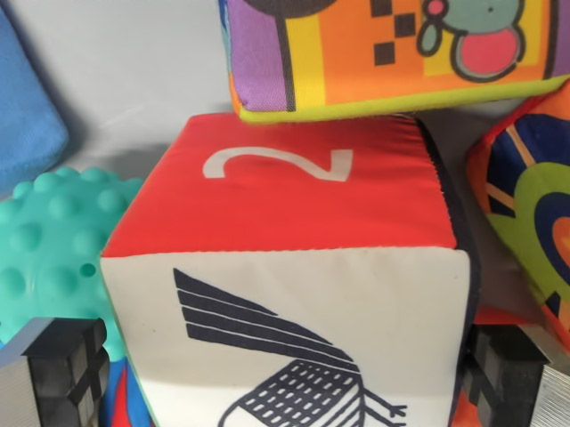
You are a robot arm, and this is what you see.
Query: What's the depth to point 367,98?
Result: 96 millimetres.
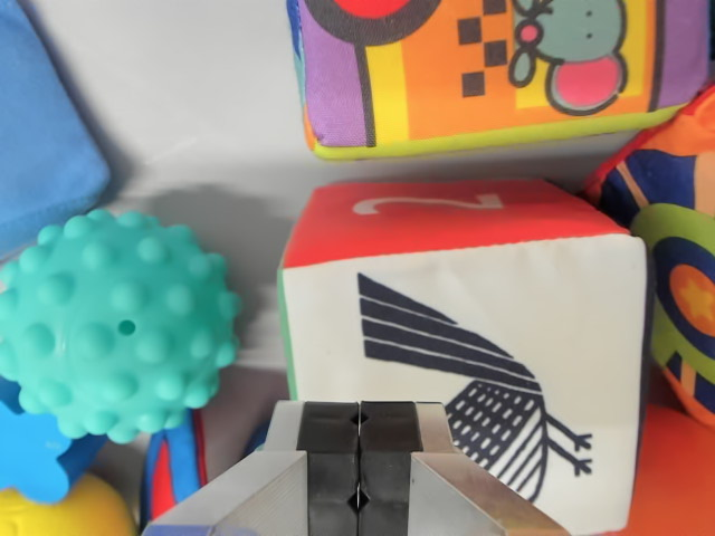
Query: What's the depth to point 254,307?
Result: 209 millimetres.
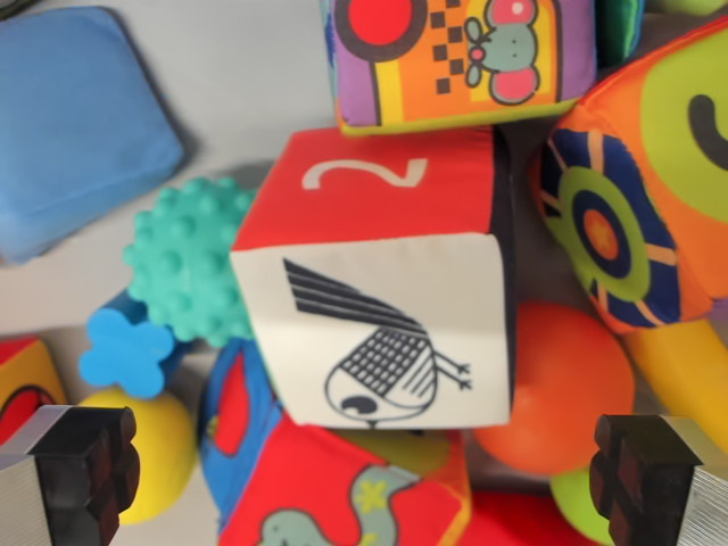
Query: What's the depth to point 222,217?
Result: 215 millimetres.
